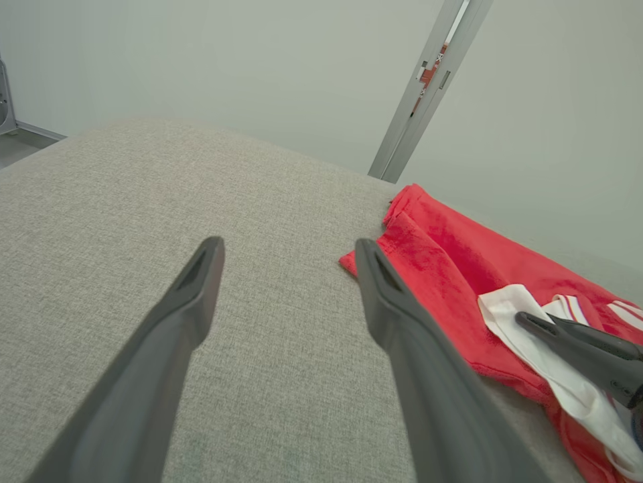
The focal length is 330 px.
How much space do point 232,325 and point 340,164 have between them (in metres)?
0.63

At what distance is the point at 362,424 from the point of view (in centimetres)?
19.0

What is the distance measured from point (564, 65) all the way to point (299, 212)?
0.63 m

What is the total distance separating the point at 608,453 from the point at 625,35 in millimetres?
718

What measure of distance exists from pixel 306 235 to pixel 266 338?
0.11 metres

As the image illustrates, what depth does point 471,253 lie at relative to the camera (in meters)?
0.33

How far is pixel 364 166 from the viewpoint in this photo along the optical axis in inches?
30.45

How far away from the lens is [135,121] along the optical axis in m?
0.40

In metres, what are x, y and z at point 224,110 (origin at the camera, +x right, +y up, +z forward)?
(-0.224, 0.307, 0.727)

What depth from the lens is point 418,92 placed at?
677mm

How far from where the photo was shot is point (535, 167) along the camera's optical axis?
741mm

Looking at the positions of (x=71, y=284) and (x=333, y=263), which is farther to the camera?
(x=333, y=263)

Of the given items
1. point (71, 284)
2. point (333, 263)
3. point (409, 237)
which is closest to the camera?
point (71, 284)

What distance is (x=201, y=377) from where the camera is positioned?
0.584 ft

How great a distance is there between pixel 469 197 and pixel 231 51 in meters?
0.62

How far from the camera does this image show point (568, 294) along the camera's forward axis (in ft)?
1.09

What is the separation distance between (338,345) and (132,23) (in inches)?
31.43

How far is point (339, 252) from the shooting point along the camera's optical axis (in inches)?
11.33

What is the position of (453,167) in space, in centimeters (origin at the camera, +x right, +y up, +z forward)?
(29.0, 16.6, 75.8)

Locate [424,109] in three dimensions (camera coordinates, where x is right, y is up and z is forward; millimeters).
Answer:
(212, 273, 694)

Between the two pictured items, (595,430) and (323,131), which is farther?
(323,131)

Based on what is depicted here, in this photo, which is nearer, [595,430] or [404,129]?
[595,430]

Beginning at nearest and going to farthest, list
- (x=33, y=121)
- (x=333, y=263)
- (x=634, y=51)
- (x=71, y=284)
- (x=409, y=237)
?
(x=71, y=284) → (x=333, y=263) → (x=409, y=237) → (x=634, y=51) → (x=33, y=121)
